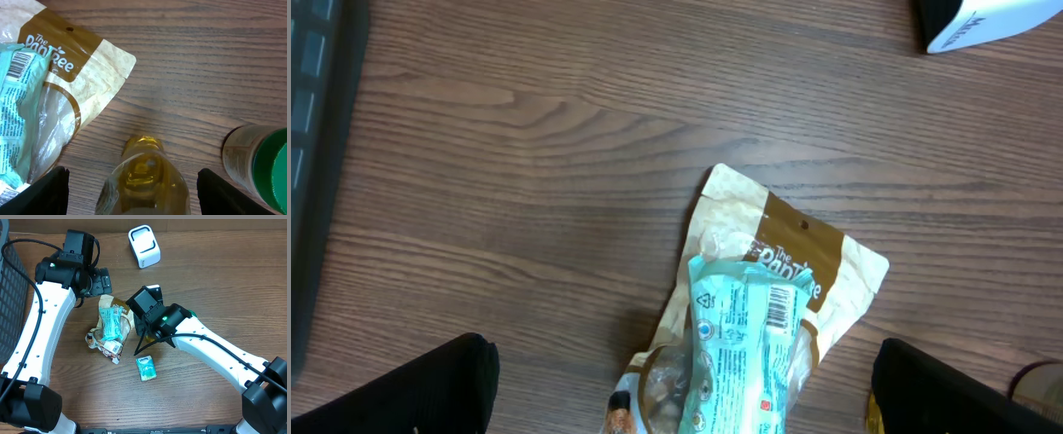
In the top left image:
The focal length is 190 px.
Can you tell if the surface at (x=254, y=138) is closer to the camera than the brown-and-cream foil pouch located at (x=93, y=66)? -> Yes
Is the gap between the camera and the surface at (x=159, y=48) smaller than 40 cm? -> Yes
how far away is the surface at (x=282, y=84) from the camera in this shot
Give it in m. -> 0.217
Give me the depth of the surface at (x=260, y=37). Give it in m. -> 0.220
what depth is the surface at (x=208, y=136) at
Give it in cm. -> 21.2
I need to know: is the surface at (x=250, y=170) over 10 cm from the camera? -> Yes
